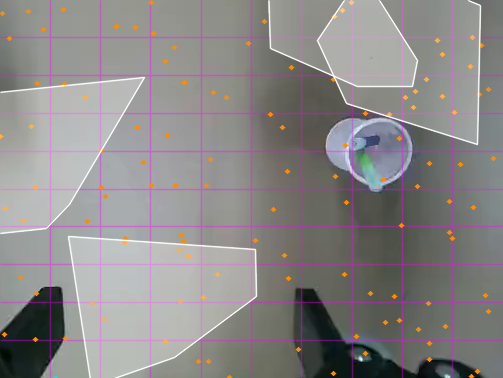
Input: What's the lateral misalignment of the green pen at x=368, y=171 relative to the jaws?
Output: right 22.7cm
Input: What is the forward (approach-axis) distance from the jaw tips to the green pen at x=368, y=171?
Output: 37.9cm
